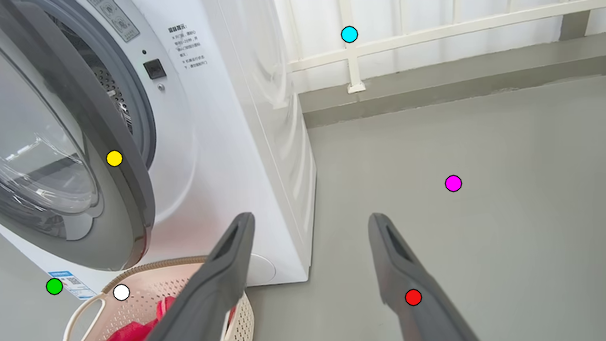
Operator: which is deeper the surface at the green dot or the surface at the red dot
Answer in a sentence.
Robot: The surface at the green dot, it's more distant.
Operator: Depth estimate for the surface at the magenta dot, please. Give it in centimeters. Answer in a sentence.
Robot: The depth is 76.9 cm.
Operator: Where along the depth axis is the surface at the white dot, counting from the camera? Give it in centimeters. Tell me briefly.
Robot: 55.6 cm.
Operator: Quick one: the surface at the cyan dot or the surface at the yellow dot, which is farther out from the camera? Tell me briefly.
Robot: Probably the surface at the cyan dot.
